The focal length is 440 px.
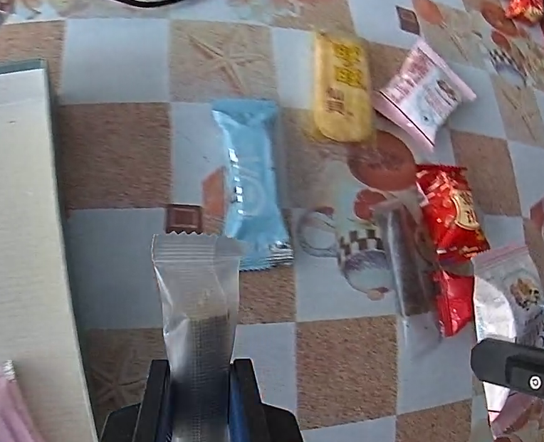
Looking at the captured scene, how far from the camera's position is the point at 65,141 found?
22.3 cm

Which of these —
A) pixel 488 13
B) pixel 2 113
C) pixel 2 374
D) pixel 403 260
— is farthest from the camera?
pixel 488 13

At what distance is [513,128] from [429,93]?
0.364 feet

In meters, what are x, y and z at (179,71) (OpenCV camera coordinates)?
(-0.054, -0.092, 0.252)

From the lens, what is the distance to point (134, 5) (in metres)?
0.239

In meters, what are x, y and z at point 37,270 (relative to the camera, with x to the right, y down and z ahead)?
(-0.119, 0.024, 0.200)

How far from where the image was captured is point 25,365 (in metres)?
0.186

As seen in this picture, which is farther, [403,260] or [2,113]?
[403,260]

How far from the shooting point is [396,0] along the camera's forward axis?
1.061ft

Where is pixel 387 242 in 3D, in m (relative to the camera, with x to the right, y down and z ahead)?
(0.070, 0.012, 0.259)

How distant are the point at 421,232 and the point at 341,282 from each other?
0.069 meters

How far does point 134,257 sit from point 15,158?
0.088 m

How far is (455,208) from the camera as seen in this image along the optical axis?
0.258m

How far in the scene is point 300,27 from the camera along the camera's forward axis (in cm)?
28.6

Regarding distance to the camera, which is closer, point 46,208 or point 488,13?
point 46,208

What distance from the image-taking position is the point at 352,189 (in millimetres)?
268

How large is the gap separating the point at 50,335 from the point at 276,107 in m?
0.179

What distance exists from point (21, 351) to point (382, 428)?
0.213 meters

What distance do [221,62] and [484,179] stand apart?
0.207 meters

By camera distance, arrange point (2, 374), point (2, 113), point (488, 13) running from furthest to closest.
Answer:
point (488, 13) > point (2, 113) > point (2, 374)

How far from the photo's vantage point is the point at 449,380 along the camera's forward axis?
262 millimetres

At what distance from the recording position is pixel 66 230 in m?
0.212
